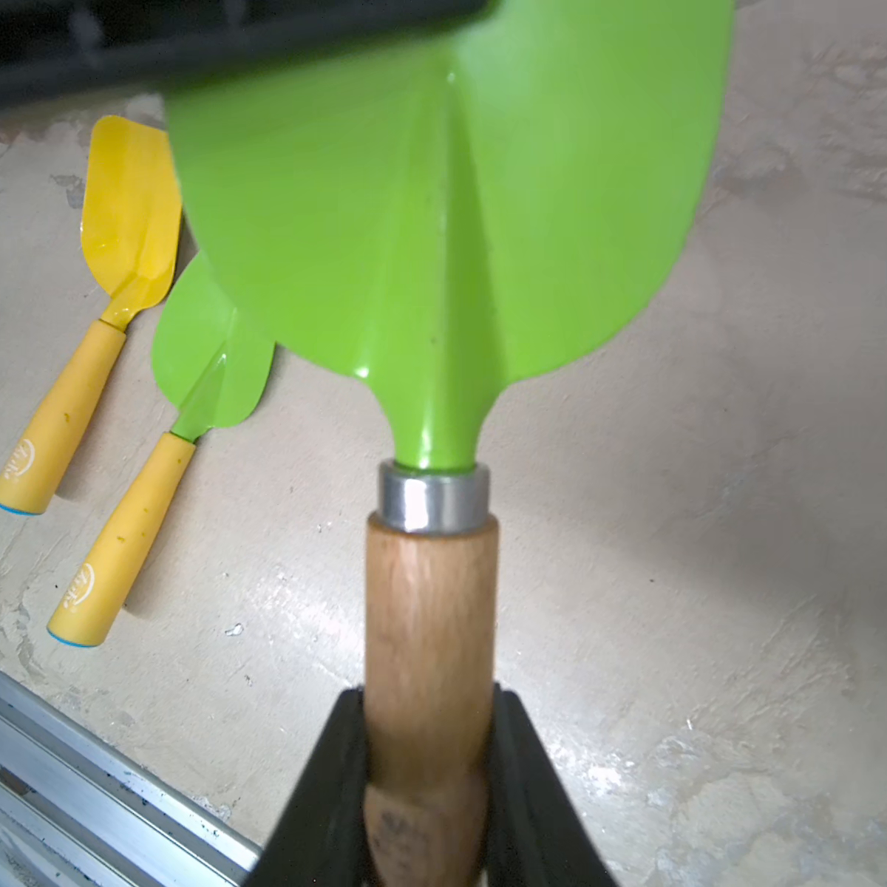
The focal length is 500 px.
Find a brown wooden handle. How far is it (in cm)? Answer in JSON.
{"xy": [428, 700], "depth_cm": 7.5}
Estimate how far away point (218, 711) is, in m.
0.26
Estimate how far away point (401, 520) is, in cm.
7.7
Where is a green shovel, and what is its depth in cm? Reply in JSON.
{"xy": [462, 168], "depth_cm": 6.6}
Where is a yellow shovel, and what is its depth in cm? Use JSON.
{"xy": [132, 189], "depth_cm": 27.6}
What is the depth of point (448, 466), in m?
0.08
